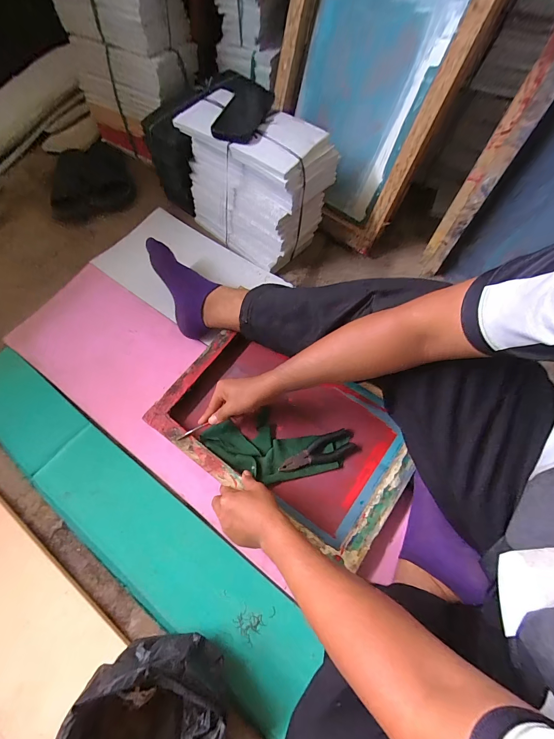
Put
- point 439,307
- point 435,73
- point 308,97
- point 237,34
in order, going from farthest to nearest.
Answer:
1. point 308,97
2. point 237,34
3. point 435,73
4. point 439,307

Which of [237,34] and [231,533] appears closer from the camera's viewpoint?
[231,533]

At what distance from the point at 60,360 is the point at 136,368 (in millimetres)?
169

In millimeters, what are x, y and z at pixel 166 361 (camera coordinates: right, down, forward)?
(-247, -10, 664)

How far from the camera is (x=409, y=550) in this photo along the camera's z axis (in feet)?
1.63

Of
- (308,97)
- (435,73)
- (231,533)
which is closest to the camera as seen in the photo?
(231,533)

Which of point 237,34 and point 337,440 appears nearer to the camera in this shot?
point 337,440

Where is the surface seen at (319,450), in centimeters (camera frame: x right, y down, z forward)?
(7.7, 16.2, 58.7)

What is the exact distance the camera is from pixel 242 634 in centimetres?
46.0

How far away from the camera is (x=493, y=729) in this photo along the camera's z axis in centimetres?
19.7

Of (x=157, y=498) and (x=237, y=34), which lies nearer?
(x=157, y=498)

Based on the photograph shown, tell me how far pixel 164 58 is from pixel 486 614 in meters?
1.18

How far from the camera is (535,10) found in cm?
54.5

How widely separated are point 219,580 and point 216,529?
0.267 feet

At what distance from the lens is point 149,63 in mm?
730

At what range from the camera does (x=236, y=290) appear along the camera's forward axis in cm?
63.8

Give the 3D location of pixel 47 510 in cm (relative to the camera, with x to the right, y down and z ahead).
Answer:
(-43.8, 27.3, 53.3)

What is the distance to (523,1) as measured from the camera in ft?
1.72

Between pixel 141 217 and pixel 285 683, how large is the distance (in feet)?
3.64

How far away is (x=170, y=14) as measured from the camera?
0.74m

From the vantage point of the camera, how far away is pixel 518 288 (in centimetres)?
31.1

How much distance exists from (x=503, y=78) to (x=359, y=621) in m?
0.87

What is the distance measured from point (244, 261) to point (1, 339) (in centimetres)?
59.5
